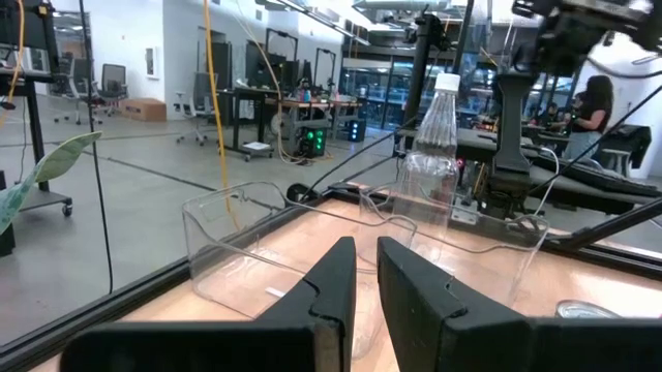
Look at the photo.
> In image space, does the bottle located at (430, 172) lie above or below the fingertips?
The bottle located at (430, 172) appears above the fingertips in the picture.
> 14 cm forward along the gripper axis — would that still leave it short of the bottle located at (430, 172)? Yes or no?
yes
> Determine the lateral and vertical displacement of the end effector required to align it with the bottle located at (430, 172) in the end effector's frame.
Move 117 mm right and 73 mm down.
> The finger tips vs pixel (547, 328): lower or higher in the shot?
The finger tips are higher in the shot.
